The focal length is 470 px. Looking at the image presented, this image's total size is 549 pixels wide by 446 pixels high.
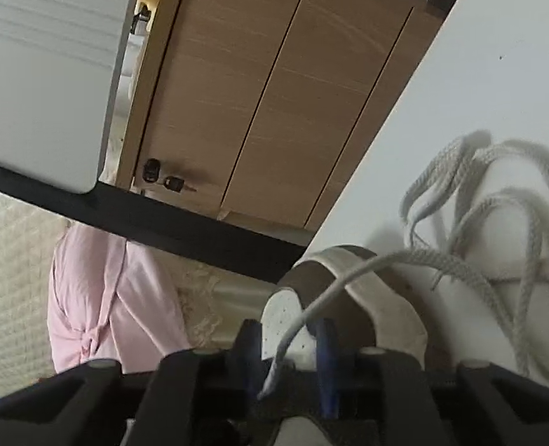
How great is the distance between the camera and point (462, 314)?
0.183 metres

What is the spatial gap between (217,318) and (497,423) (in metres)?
0.695

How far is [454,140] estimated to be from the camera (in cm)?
21.2

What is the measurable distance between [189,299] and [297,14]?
0.461m

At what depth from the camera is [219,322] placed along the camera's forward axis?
2.398 feet

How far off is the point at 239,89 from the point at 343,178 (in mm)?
222

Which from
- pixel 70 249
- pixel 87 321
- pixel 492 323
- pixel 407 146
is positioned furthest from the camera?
pixel 70 249

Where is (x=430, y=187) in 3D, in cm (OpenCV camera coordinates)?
(7.8, -1.8, 23.0)

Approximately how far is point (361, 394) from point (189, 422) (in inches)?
1.48

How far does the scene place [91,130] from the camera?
0.336 metres

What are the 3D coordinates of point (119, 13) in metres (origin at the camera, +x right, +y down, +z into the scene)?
(-0.099, -0.133, 0.271)

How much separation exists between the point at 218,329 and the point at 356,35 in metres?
0.475

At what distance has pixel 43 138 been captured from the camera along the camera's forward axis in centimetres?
34.5

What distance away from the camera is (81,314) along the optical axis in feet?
2.499

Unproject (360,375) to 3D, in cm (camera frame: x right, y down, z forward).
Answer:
(1.8, 3.2, 9.5)

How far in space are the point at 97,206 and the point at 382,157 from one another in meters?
0.240

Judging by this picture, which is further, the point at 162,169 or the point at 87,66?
the point at 162,169

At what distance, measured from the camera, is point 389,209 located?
27.6 cm

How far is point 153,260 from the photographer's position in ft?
2.531

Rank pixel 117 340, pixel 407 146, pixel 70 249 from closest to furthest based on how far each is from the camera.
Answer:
pixel 407 146 → pixel 117 340 → pixel 70 249

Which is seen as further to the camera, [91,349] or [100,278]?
[100,278]

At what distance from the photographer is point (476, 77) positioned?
0.213 m

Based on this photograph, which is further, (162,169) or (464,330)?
(162,169)
